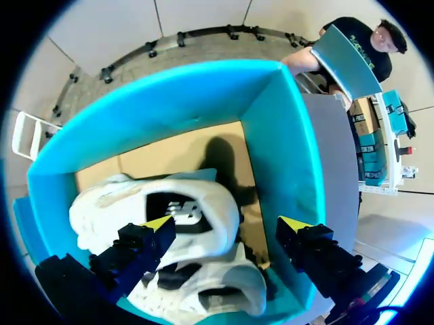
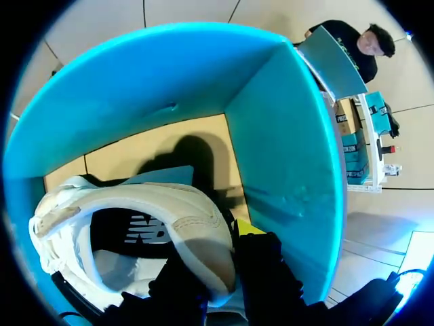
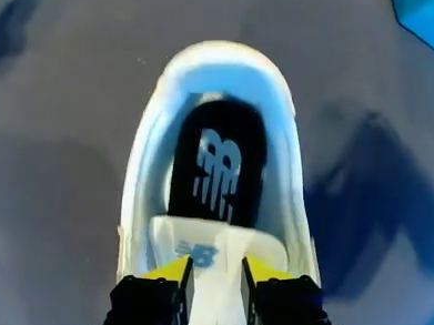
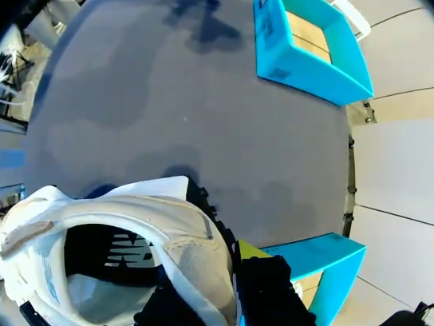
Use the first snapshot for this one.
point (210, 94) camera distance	11 centimetres
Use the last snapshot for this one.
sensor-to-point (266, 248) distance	35 centimetres
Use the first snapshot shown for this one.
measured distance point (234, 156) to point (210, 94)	12 centimetres
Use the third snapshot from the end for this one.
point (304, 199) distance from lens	9 centimetres
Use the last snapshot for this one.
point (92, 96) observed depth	28 centimetres
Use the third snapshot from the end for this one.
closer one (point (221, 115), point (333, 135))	Point (333, 135)
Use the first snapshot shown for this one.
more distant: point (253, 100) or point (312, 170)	Point (253, 100)
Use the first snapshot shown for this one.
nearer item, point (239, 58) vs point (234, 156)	Point (234, 156)
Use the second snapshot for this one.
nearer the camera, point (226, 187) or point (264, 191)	Point (264, 191)
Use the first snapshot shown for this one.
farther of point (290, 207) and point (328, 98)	Point (328, 98)
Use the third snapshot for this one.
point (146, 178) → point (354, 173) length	19 centimetres
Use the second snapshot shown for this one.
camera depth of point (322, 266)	7 centimetres
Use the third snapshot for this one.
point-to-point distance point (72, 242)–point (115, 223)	5 centimetres
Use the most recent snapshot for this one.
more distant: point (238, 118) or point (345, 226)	Point (345, 226)
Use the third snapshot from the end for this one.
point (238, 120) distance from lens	15 centimetres
